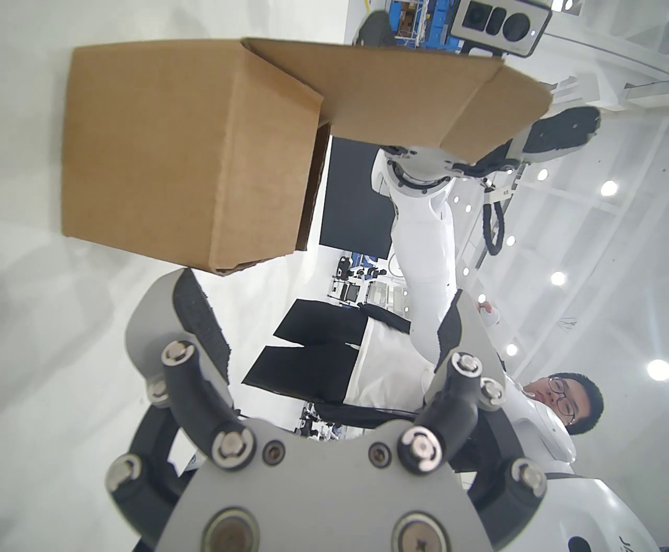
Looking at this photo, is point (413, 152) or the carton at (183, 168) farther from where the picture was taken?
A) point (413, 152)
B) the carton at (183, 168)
A) point (413, 152)
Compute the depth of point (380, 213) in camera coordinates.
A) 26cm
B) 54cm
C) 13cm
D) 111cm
D) 111cm
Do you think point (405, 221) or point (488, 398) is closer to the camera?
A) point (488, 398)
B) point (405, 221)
A) point (488, 398)
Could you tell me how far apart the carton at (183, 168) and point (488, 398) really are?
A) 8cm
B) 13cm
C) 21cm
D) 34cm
B) 13cm
